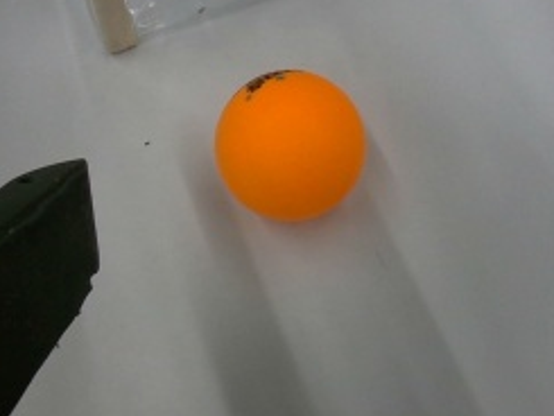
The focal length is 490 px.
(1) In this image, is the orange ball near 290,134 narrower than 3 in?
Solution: yes
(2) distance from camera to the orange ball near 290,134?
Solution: 11.5 cm
